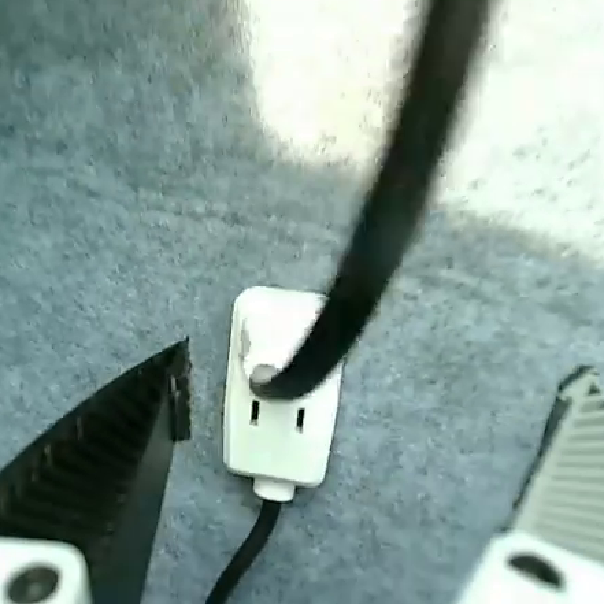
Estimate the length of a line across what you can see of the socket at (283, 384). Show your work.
Physical span ≈ 5.9 cm
Edge pixels: (272, 501), (292, 290)
Apparent span = √((292 - 272)² + (501 - 290)²) = 212 px
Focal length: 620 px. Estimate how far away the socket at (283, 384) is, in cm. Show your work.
Distance from the camera = focal length × physical span / apparent span = 620 × 5.9 / 212 = 17.3 cm
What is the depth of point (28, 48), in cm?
18.2
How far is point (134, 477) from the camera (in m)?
0.095
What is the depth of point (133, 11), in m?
0.173
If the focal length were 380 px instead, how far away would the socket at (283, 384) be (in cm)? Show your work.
Distance from the camera = focal length × physical span / apparent span = 380 × 5.9 / 212 = 10.6 cm
